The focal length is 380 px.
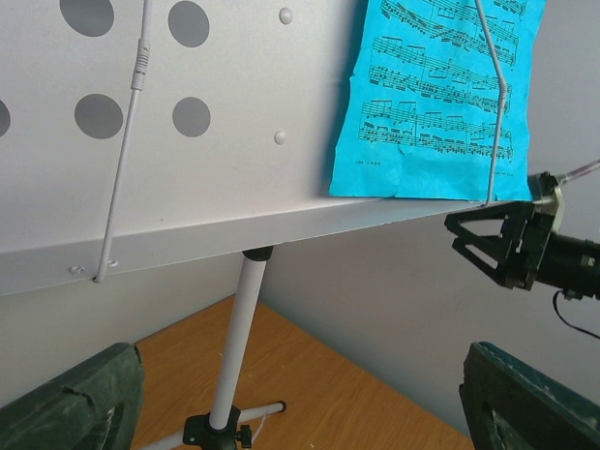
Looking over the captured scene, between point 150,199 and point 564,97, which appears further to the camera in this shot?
point 564,97

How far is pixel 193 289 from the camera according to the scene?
845mm

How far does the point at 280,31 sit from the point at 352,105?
62mm

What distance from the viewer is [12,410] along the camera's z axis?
6.0 cm

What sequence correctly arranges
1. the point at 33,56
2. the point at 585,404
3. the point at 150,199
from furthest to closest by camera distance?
the point at 150,199 → the point at 33,56 → the point at 585,404

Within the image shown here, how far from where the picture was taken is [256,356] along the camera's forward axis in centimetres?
80.1

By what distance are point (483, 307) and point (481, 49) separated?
0.567 m

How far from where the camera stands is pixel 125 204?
0.602 ft

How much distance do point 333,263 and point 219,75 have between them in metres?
0.733

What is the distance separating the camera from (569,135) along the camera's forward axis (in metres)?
0.601

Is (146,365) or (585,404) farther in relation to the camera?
(146,365)

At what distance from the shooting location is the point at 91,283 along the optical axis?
0.614 meters

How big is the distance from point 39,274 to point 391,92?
0.220 m

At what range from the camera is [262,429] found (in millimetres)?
648

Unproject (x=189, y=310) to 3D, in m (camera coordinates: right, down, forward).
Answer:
(-0.255, 0.196, 0.866)

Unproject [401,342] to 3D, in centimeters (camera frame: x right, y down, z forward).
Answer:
(22.2, 25.7, 82.9)

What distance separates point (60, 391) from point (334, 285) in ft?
2.798

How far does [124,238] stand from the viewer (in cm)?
18.4

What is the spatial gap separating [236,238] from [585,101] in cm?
63.9

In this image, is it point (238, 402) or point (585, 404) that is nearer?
point (585, 404)

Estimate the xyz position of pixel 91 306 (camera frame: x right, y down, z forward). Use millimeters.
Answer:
(-354, 138, 633)

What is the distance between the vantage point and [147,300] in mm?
740

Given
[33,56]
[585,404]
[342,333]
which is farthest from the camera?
[342,333]
